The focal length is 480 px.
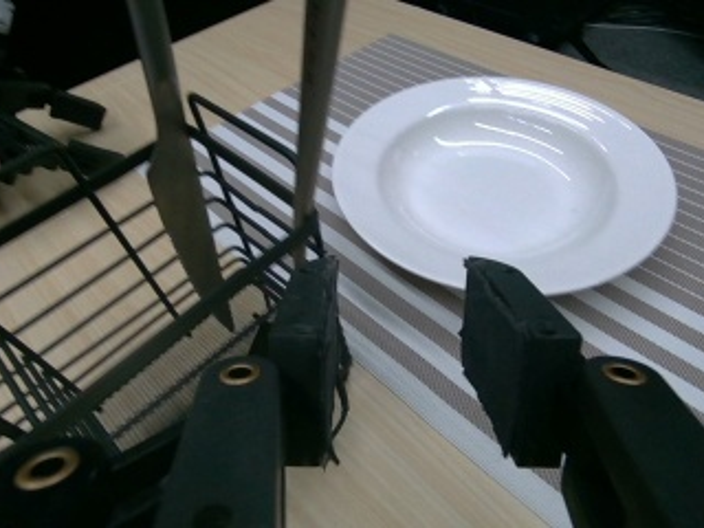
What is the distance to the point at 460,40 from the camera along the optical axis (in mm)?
486

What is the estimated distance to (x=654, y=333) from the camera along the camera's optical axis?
0.257 m

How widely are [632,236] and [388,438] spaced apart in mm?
173

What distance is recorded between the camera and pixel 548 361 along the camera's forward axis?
0.228 feet

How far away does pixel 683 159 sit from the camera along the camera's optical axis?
1.133ft

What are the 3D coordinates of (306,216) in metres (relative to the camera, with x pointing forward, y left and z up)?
(0.146, 0.014, 0.014)

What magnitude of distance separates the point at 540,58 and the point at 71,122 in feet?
1.416

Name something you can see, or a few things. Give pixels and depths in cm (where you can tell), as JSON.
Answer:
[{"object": "knife", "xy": [174, 166], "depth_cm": 18.8}, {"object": "long black wire rack", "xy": [27, 273]}, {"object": "white plate", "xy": [504, 174], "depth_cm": 33.9}, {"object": "striped placemat", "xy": [687, 298], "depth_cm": 27.0}]

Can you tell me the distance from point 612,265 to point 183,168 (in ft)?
0.705

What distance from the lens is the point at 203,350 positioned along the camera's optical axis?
273mm

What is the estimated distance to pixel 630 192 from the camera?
0.287 metres

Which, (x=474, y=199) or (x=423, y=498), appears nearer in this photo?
(x=423, y=498)

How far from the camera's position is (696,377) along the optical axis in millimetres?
240

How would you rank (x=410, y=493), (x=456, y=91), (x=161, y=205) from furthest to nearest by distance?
1. (x=456, y=91)
2. (x=410, y=493)
3. (x=161, y=205)

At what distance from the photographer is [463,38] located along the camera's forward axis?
1.610 feet

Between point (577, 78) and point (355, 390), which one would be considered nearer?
point (355, 390)

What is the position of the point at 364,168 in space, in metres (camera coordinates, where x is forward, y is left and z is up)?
(0.321, -0.008, 0.064)

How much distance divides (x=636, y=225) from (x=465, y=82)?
0.570 ft
